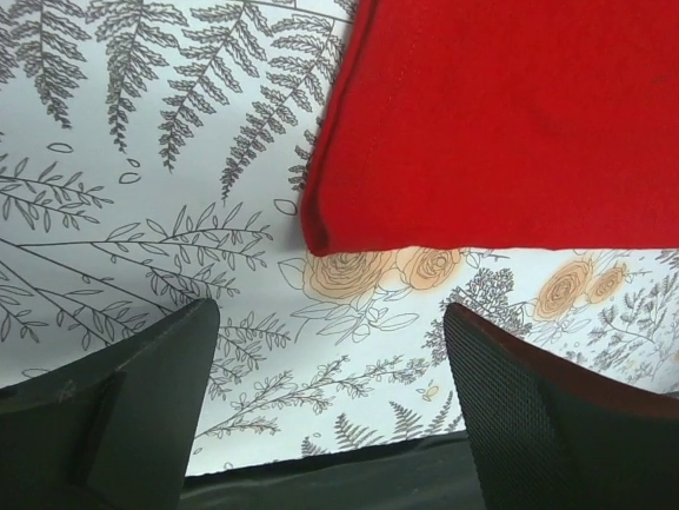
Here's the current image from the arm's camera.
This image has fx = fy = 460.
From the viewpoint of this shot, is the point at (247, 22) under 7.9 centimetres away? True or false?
false
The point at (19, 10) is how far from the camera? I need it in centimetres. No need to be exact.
Maybe 9 centimetres.
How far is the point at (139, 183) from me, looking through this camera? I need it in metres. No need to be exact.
0.12 metres.
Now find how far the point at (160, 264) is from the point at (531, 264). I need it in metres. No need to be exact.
My estimate is 0.17 metres.
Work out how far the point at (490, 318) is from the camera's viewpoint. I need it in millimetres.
234 millimetres or so.
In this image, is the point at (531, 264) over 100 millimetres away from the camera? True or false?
true
